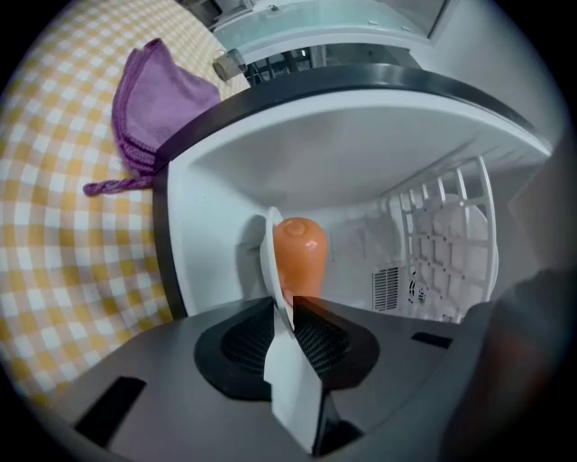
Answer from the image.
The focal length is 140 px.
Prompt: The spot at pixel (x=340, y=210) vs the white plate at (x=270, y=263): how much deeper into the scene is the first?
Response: It's 0.102 m deeper.

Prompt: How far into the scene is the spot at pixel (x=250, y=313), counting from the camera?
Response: That's 0.074 m.

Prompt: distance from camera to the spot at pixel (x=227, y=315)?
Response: The spot at pixel (x=227, y=315) sits about 0.068 m away.

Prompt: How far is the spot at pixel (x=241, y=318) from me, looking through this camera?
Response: 0.066 m.

